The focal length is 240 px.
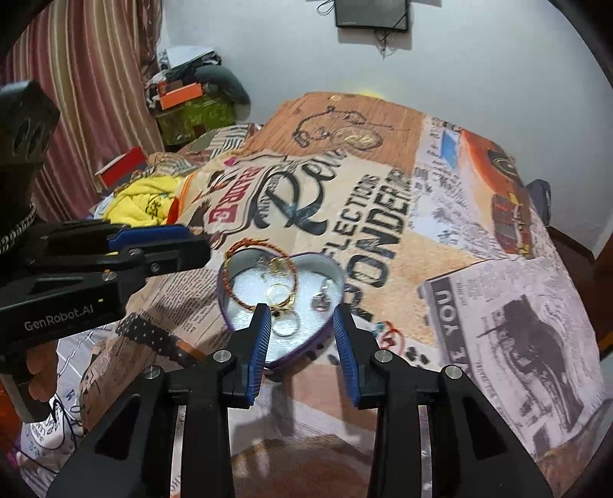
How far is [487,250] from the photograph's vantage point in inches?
8.57

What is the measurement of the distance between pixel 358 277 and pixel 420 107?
1334 millimetres

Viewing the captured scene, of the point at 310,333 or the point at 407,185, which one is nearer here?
the point at 310,333

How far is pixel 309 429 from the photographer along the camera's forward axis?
0.430ft

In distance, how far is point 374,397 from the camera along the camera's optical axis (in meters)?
0.064

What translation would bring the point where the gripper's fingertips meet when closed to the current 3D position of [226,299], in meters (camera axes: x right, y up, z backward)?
(-0.057, 0.001, -0.046)

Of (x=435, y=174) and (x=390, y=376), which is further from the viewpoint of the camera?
(x=435, y=174)

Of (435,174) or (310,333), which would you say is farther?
(435,174)

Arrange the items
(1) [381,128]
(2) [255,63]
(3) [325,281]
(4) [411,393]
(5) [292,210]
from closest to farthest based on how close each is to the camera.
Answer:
(4) [411,393] → (3) [325,281] → (5) [292,210] → (1) [381,128] → (2) [255,63]

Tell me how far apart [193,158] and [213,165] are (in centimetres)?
48.3

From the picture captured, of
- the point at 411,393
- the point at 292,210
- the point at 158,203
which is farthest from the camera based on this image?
the point at 158,203

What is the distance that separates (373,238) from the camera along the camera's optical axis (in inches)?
9.06

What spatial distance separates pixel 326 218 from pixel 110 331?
27.8cm

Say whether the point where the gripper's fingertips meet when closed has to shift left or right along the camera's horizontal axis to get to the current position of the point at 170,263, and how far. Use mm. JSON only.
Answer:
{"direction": "left", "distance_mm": 67}

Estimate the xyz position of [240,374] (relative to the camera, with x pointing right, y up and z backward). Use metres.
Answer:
(-0.020, -0.042, -0.072)

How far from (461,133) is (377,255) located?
2.019ft

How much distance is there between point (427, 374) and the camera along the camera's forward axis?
6.7cm

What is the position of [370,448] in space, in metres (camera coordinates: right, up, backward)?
(0.050, -0.137, -0.119)

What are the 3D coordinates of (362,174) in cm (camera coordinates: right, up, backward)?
(9.2, 11.4, -31.9)

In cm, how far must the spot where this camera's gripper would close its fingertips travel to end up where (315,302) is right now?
4.6

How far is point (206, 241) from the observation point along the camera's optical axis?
0.131 m

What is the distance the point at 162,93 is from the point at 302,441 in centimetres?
182.2

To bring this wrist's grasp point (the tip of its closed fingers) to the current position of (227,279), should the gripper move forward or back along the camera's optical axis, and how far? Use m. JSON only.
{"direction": "forward", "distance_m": 0.054}

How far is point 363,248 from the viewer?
0.227 metres

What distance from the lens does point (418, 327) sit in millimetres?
181

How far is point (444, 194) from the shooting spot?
1.188 ft

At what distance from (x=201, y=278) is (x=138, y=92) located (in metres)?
1.912
